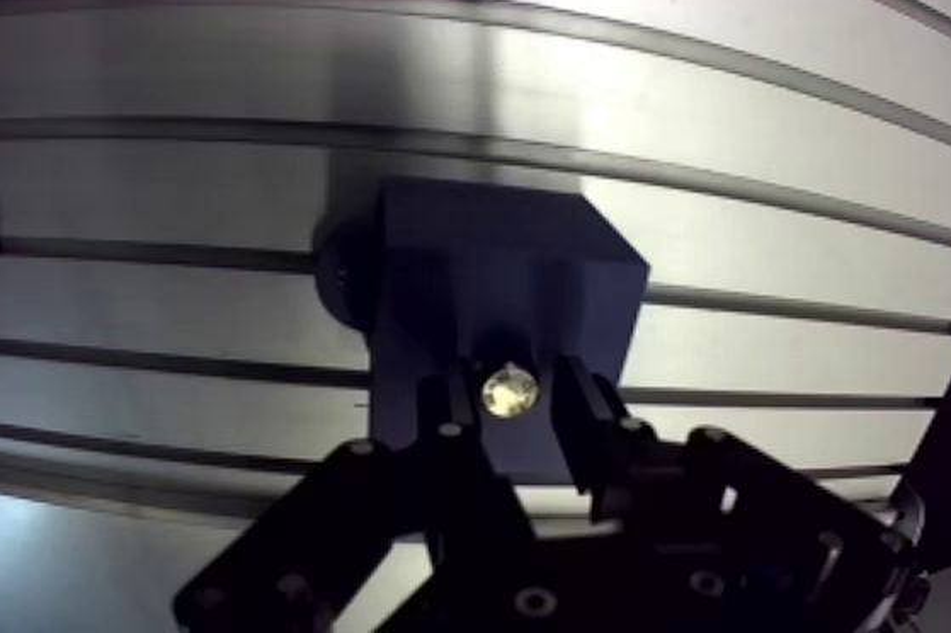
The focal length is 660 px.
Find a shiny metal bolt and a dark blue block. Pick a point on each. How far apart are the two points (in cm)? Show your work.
Shiny metal bolt: pixel (511, 390), depth ≈ 17.7 cm
Dark blue block: pixel (514, 276), depth ≈ 16.9 cm
Difference across the image ≈ 3.1 cm
Depth difference = 17.7 - 16.9 = 0.8 cm
Straight-line distance = sqrt(difference across the image^2 + depth difference^2) = sqrt(3.1^2 + 0.8^2) = 3.2 cm
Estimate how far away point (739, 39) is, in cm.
20.5
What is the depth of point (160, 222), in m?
0.235
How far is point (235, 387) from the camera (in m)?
0.270
